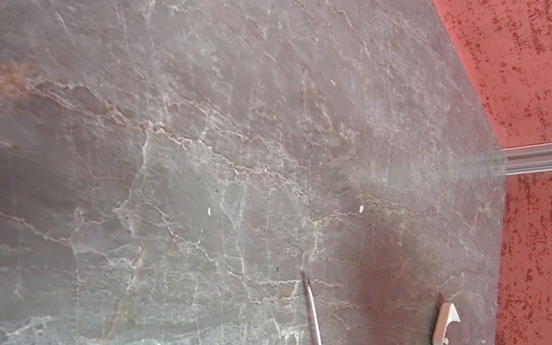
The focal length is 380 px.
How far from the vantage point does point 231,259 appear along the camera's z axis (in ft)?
0.694

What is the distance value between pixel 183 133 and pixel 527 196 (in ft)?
2.477

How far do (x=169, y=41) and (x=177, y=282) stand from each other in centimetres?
11.3

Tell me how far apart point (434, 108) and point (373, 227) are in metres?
0.203

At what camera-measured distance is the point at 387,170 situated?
1.252 feet

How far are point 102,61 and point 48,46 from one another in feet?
0.077

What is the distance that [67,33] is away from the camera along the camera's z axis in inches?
5.94

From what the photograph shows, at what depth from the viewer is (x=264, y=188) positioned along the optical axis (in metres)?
0.241

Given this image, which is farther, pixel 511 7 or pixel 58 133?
pixel 511 7

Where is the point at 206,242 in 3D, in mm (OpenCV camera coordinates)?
(-38, 35, 197)

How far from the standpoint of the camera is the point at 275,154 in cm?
25.3

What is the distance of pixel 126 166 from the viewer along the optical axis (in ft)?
0.540

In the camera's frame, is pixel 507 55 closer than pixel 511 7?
No

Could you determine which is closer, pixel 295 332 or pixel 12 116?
pixel 12 116

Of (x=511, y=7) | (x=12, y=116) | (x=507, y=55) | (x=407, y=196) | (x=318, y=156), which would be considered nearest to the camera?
(x=12, y=116)

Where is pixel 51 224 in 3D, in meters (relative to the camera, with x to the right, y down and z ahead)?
(-0.088, 0.018, 0.135)

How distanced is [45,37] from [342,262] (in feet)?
0.802

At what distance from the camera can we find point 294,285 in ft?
0.839

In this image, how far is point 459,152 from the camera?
1.824 feet

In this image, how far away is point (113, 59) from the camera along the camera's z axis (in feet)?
0.546

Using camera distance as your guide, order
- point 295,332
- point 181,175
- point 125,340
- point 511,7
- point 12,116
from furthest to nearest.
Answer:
1. point 511,7
2. point 295,332
3. point 181,175
4. point 125,340
5. point 12,116

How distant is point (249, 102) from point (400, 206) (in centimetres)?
22.0

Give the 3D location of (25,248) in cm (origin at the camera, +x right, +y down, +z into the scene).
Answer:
(-9.3, 2.6, 12.6)
